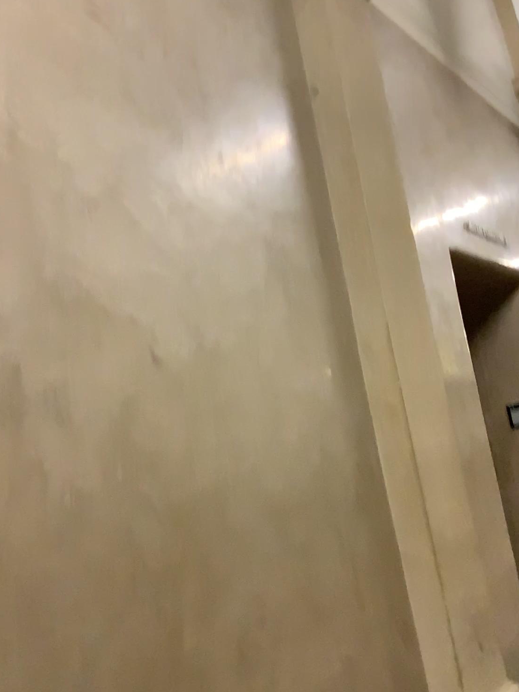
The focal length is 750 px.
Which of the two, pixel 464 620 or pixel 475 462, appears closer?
pixel 464 620

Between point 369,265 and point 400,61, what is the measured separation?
6.96 ft

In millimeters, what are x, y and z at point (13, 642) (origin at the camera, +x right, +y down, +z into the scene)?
(-594, 717, 1781)

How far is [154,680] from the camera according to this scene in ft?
6.90

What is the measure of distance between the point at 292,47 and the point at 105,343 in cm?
211

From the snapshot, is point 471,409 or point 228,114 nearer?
point 228,114

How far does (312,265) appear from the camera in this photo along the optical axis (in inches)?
134

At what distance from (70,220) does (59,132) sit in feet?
0.92

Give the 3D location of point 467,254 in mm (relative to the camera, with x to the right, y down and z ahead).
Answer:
(1386, -603, 5003)

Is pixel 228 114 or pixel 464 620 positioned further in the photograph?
pixel 464 620

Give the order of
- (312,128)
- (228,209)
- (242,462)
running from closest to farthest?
1. (242,462)
2. (228,209)
3. (312,128)

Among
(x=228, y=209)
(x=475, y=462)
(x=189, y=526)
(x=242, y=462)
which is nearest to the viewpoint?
(x=189, y=526)

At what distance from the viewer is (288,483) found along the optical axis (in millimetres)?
2877

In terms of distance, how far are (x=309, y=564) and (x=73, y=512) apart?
1.16 meters

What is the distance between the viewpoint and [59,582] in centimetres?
193

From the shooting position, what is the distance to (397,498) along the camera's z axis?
340 centimetres

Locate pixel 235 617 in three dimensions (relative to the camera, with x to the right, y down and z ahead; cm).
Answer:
(-8, 90, 245)

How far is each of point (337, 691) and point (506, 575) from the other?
180 centimetres

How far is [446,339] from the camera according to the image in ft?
13.9

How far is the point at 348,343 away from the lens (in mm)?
3508

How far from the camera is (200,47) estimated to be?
10.0 ft

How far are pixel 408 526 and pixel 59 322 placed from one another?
197cm

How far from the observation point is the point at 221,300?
2.79 metres
